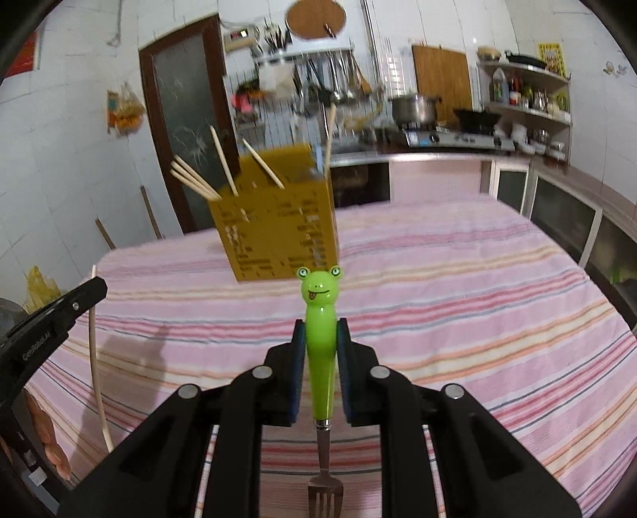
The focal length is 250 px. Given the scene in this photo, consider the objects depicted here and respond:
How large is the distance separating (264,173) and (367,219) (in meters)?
0.200

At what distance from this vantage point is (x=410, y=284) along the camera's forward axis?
28.3 centimetres

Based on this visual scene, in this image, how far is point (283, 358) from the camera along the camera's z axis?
3.45 inches

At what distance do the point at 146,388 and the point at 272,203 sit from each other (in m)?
0.266

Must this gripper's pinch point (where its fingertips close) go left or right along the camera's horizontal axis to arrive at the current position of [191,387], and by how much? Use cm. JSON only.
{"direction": "left", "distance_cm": 4.3}

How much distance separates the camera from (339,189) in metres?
1.128

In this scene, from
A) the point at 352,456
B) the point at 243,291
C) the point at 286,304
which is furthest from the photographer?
the point at 243,291

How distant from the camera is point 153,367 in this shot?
224mm

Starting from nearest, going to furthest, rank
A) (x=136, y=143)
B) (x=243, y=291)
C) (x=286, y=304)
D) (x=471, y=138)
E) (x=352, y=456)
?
(x=352, y=456)
(x=286, y=304)
(x=243, y=291)
(x=471, y=138)
(x=136, y=143)

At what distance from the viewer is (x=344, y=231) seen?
411 mm

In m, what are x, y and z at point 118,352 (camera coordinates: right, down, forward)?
(-0.283, 0.127, 0.241)

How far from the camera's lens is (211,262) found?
0.399m

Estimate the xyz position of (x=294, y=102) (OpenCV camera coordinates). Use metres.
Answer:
(-0.155, -0.965, 1.262)

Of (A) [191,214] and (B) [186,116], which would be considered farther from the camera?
(A) [191,214]

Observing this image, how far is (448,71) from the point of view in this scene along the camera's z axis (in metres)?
1.102

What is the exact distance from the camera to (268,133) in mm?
1379

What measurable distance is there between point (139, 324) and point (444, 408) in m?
0.384

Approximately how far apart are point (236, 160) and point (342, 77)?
87.1 centimetres

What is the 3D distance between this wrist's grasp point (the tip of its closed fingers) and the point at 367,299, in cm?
15.8

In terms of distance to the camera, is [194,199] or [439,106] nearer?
[439,106]

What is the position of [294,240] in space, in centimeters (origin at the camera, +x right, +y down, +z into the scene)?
(-3.1, -2.7, 30.2)

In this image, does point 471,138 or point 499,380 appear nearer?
point 499,380

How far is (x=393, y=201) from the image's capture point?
3.603ft

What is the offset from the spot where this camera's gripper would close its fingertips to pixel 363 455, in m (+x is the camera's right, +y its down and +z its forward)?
(0.032, 0.108, 0.009)

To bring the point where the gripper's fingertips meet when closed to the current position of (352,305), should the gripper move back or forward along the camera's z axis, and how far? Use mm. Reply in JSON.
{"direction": "forward", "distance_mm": 144}

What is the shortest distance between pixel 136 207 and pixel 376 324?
6.284 feet

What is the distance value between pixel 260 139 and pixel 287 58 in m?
0.557
